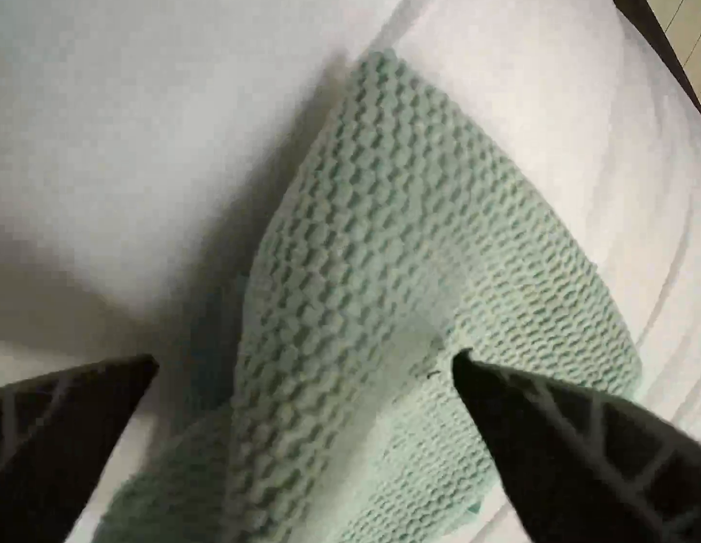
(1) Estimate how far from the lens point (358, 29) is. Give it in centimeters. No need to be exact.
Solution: 10
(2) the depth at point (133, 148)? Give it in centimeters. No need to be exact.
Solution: 9
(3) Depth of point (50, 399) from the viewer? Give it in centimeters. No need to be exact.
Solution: 8
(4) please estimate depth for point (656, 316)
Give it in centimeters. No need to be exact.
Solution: 26
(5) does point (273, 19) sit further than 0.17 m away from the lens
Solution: no
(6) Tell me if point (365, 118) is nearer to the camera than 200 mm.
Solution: yes
